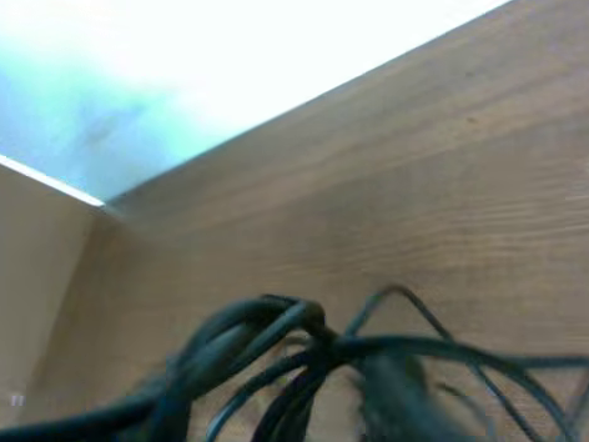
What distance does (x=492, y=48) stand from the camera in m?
0.369

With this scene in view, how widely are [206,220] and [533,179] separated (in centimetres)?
41.0

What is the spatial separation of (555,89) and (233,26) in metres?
0.321

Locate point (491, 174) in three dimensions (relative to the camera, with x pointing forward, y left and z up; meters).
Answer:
(0.318, -0.152, 0.036)

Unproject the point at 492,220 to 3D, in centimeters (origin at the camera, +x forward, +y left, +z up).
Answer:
(30.1, -14.5, 0.0)

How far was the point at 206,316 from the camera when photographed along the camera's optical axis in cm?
47.8

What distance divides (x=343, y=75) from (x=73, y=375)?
0.620 meters

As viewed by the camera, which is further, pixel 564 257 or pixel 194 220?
pixel 194 220

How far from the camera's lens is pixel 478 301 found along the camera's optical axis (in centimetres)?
28.3

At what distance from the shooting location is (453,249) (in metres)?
0.311

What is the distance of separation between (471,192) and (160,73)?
41.4 cm

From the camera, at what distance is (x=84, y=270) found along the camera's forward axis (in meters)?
0.816

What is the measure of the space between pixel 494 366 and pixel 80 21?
0.546 m

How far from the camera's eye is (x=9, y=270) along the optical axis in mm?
759

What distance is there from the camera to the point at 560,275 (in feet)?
0.842

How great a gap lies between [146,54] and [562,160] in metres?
0.462

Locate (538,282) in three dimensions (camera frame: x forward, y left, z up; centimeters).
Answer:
(26.3, -15.7, -4.0)

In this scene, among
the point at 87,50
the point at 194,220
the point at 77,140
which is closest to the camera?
the point at 87,50

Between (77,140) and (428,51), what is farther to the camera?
(77,140)

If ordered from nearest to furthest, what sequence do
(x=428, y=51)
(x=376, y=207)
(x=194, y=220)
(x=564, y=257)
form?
(x=564, y=257), (x=376, y=207), (x=428, y=51), (x=194, y=220)

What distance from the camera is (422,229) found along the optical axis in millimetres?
337

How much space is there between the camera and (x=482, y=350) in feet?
0.878

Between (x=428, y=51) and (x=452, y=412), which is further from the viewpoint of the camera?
(x=428, y=51)
